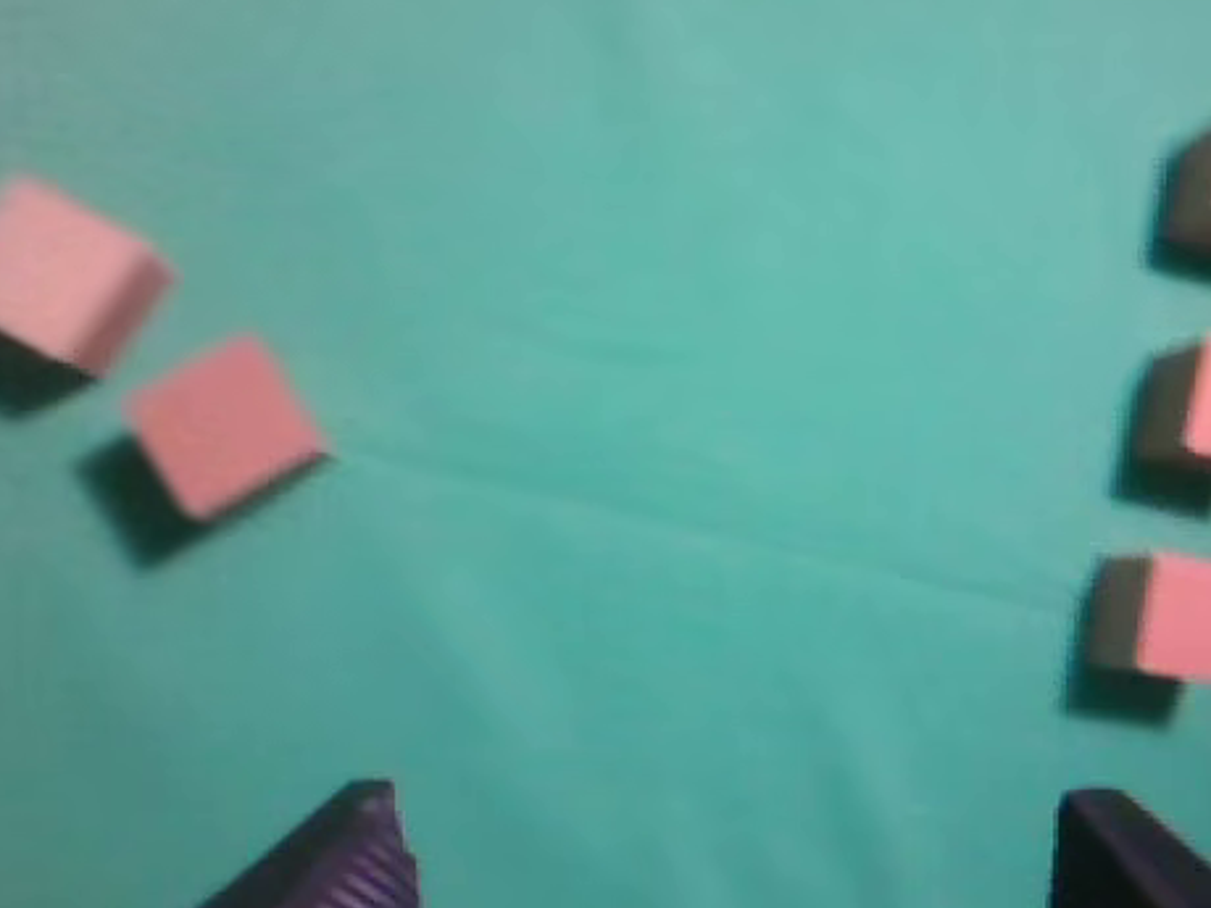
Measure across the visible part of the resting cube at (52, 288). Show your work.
Real size ≈ 3.1 cm
Edges: (22, 342), (95, 214)
Size in the image = sqrt((95 - 22)^2 + (342 - 214)^2) = 147 px
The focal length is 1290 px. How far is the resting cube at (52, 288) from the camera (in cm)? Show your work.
Distance = focal length * real size / size in the image = 1290 * 3.1 / 147 = 27.2 cm
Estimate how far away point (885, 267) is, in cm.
34.3
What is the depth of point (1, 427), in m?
0.297
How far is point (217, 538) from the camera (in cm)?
30.5
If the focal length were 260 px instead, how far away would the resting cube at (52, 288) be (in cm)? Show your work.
Distance = focal length * real size / size in the image = 260 * 3.1 / 147 = 5.5 cm
